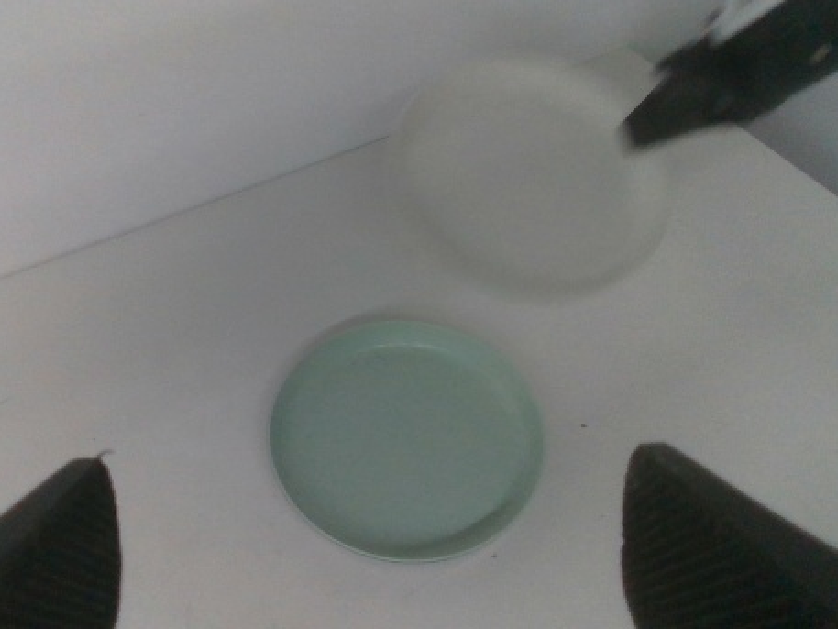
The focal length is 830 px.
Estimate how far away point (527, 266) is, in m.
0.700
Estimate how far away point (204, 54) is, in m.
0.633
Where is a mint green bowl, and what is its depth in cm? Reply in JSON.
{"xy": [404, 417], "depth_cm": 59.5}
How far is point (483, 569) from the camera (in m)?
0.527
